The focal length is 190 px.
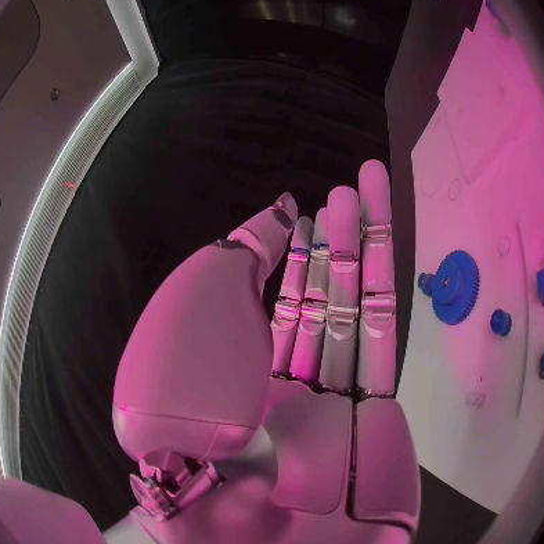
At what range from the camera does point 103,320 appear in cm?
55.5

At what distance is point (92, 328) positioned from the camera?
0.544 metres

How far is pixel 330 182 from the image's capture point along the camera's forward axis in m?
0.660

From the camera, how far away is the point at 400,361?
9.04 inches

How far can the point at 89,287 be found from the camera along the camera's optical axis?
1.918 ft

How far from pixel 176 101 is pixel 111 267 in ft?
2.731

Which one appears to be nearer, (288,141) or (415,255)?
(415,255)

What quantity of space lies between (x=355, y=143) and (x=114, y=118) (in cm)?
145.9

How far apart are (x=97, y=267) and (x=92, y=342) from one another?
26.6cm

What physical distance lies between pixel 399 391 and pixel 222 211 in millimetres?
639

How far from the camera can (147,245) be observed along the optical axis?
62.3 centimetres

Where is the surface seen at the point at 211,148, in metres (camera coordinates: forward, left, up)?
(0.719, 0.255, 0.428)

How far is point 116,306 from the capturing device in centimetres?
56.9

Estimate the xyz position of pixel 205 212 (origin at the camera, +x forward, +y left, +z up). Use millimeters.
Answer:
(646, 240, 175)

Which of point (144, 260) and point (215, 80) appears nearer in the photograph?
point (144, 260)

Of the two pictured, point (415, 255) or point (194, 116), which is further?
point (194, 116)

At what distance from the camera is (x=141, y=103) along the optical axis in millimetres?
881

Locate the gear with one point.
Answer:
(454, 285)
